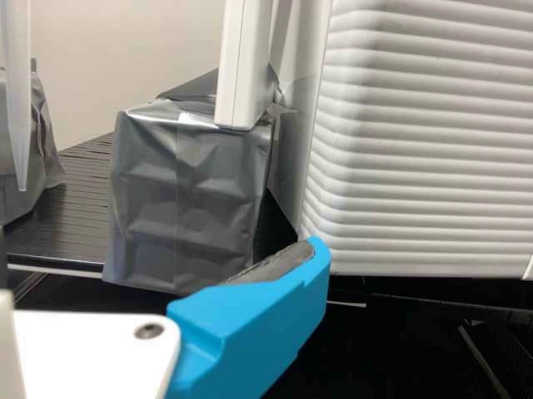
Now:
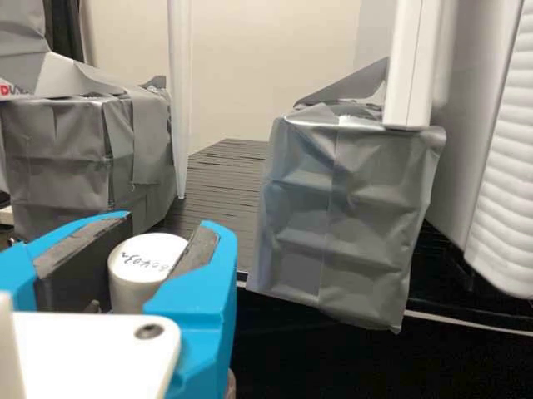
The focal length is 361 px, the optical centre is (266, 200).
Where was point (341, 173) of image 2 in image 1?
[182, 167]
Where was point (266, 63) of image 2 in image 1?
[169, 50]
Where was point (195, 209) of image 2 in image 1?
[71, 200]
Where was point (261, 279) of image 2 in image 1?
[116, 270]
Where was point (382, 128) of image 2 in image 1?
[216, 126]
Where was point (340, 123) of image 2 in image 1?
[179, 120]
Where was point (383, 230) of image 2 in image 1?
[226, 220]
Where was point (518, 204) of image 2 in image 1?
[324, 196]
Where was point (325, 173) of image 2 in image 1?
[169, 167]
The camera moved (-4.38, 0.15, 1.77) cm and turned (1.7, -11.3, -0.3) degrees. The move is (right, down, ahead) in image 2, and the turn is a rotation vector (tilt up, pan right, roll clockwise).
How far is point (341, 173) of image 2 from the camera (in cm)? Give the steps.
Match in image 1: (182, 167)
Lens distortion: small
With the camera's turn undone = (182, 167) rotated by (-1.7, 11.3, 0.3) degrees = (255, 178)
Shift in x = 255 - 341 = -86 px
Pixels from centre = 255 - 266 = -11 px
Depth = (focal length * move right - pixels from centre * move ahead) / shift = (361 * (-4.38) - (-11) * 1.77) / (-86) = (-1581.18 - (-19.47)) / (-86) = -1561.71 / (-86) = 18.2 cm
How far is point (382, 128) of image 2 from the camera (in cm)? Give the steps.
Match in image 1: (216, 126)
Lens distortion: small
With the camera's turn undone = (216, 126) rotated by (-1.7, 11.3, 0.3) degrees = (288, 138)
Shift in x = 288 - 382 = -94 px
Pixels from centre = 288 - 266 = 22 px
Depth = (focal length * move right - pixels from centre * move ahead) / shift = (361 * (-4.38) - 22 * 1.77) / (-94) = (-1581.18 - 38.94) / (-94) = -1620.12 / (-94) = 17.2 cm
